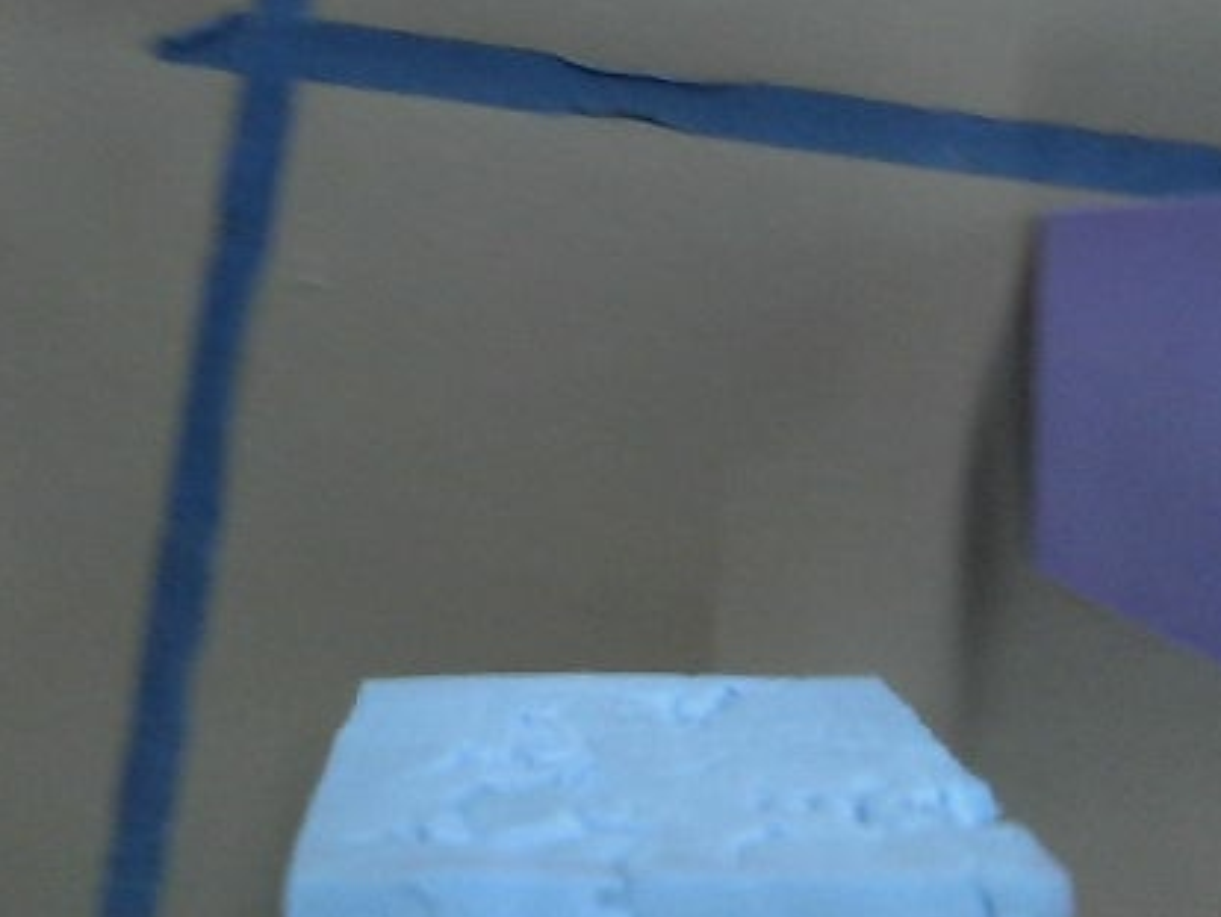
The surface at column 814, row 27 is 0.0 centimetres above the table.
